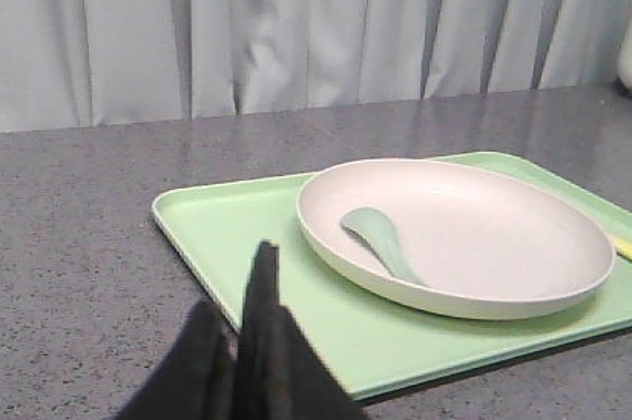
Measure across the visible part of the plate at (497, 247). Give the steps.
Actual size ≈ 21.2 cm
Edges: (296, 204), (607, 274)
Apparent size = √((607 − 296)² + (274 − 204)²) = 319 px
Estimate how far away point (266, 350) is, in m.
0.101
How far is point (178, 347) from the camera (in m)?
0.105
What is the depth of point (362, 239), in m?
0.559
